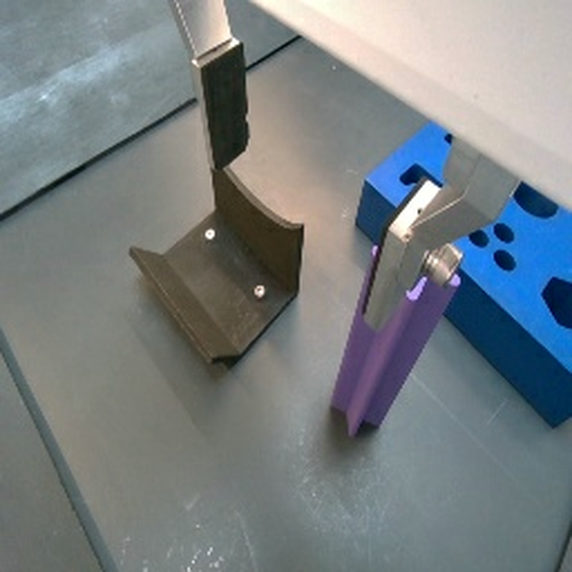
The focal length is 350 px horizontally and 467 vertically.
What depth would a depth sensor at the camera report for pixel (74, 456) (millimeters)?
Around 271 millimetres.
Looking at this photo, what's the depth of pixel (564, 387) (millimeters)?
Around 269 millimetres.
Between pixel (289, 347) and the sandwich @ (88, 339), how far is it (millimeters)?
Sandwich not visible.
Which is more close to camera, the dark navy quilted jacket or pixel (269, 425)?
Not in frame.
